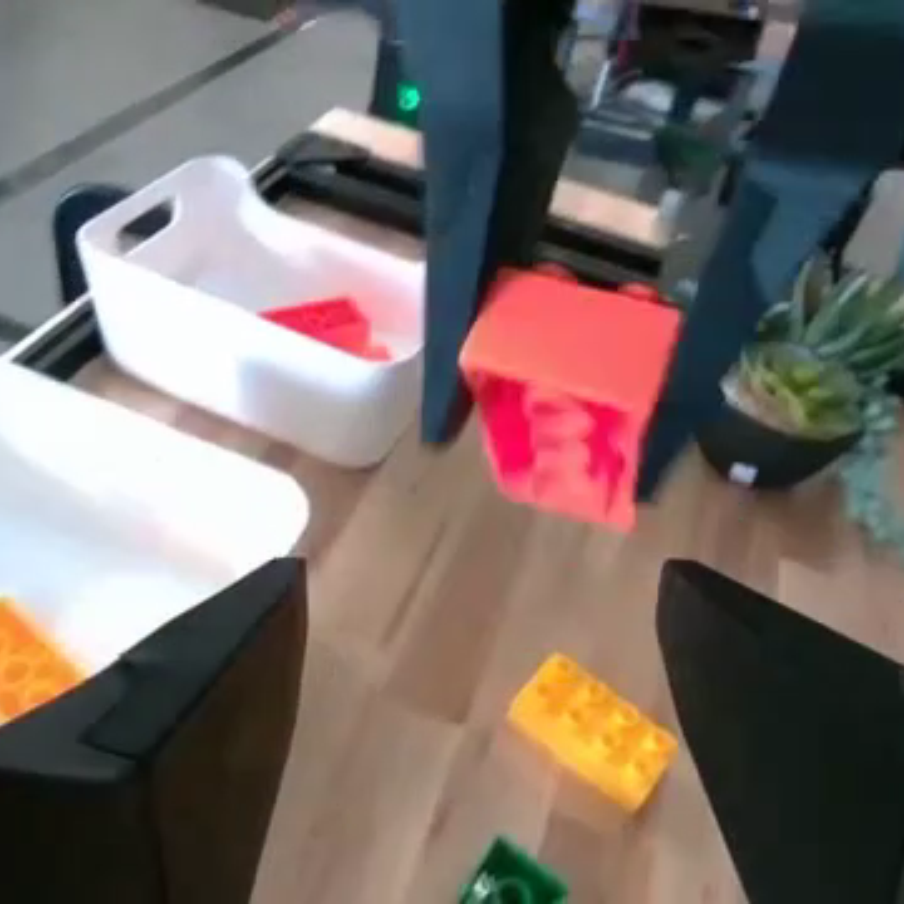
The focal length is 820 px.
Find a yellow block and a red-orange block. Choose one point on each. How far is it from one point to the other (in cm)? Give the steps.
Yellow block: pixel (571, 714), depth ≈ 34.1 cm
Red-orange block: pixel (571, 342), depth ≈ 12.6 cm
Offset across the image ≈ 13.1 cm
Depth offset = 34.1 - 12.6 = 21.5 cm
Distance = sqrt(offset across the image^2 + depth offset^2) = sqrt(13.1^2 + 21.5^2) = 25.2 cm
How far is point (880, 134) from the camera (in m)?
0.102
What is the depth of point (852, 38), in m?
0.097
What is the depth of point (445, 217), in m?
0.127
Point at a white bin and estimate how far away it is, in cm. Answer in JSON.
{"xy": [234, 262], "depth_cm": 55.4}
